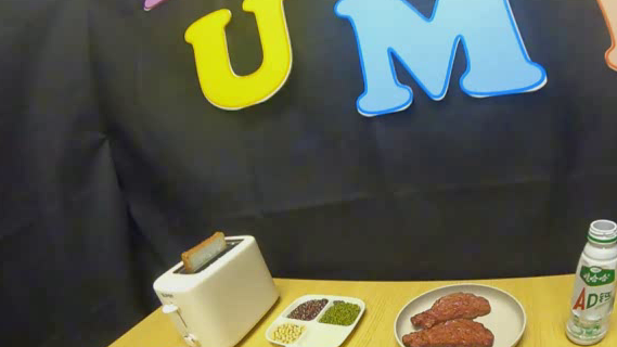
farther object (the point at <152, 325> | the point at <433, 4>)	The point at <152, 325>.
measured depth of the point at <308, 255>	813 millimeters.
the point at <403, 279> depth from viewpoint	708 millimeters.
